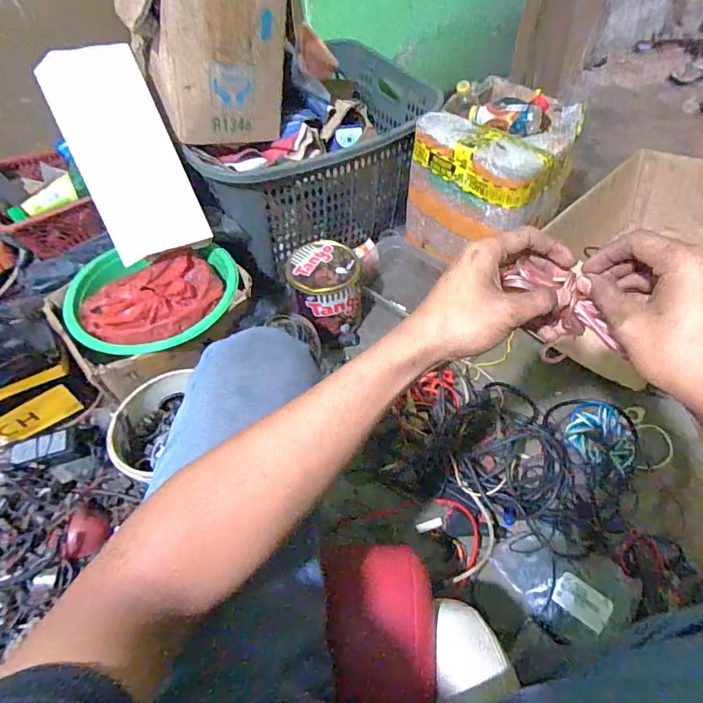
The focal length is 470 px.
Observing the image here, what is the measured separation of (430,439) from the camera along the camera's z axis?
82.2cm

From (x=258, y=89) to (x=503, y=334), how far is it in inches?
28.89

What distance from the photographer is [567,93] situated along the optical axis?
1624 mm

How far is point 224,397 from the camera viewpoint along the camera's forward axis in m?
0.383

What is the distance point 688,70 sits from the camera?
1.777m

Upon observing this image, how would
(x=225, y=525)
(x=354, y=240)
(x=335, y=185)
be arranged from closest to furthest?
(x=225, y=525) < (x=335, y=185) < (x=354, y=240)

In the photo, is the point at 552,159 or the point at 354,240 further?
the point at 354,240

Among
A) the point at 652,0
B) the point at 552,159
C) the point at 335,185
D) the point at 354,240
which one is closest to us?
the point at 552,159

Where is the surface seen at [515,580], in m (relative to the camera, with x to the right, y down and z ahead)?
(0.249, 0.345, 0.684)

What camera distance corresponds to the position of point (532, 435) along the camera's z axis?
844mm

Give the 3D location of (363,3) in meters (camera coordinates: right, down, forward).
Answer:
(0.037, -0.846, 1.174)

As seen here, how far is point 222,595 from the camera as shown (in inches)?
12.29

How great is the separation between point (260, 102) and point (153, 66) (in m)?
0.169

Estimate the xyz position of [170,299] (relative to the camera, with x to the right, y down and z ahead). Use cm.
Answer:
(-29.3, -8.5, 82.7)

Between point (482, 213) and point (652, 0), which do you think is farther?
point (652, 0)

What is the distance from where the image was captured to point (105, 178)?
33.13 inches

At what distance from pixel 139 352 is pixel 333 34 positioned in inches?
36.25

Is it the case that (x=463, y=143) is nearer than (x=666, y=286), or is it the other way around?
(x=666, y=286)

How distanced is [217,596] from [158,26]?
81.1 centimetres

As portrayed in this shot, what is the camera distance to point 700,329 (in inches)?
10.32

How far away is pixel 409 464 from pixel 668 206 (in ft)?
2.924

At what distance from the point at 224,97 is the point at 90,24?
1.088 feet

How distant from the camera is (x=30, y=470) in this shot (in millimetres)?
820
